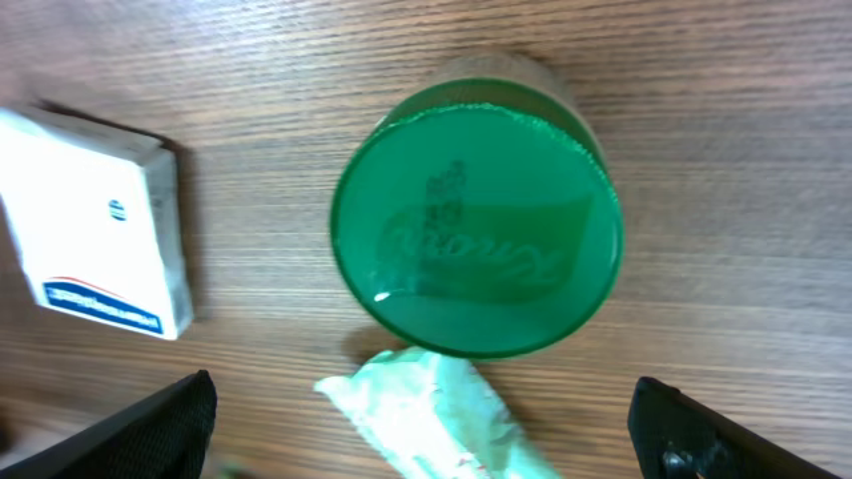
**With view-space z negative in front of the camera, would the pale green plastic packet at (427,411) or the green lid have a z of smaller magnitude? Answer the green lid or the pale green plastic packet at (427,411).**
The green lid

**Which side should I shove the white Hansaplast box at (87,172) from, left or right, so it slides out of the frame across the more distant side edge?**
Left

**Towing the pale green plastic packet at (427,411) and the green lid away from the lens together, is the pale green plastic packet at (427,411) the trailing one?**
No

